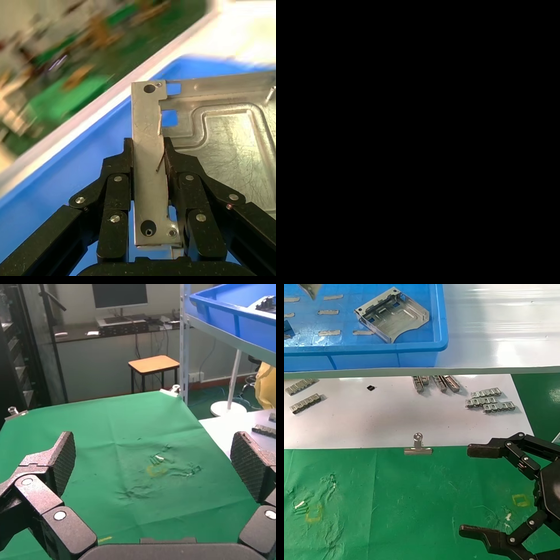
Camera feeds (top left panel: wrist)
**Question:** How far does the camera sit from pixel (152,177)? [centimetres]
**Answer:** 14.5

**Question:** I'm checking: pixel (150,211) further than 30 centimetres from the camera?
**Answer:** no

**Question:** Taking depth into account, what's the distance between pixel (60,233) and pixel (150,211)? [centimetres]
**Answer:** 6.0

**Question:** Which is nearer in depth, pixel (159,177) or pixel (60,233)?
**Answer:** pixel (60,233)

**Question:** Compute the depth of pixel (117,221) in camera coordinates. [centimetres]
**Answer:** 9.1

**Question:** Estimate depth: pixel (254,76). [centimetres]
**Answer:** 17.8

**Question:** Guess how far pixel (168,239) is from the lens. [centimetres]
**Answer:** 12.8

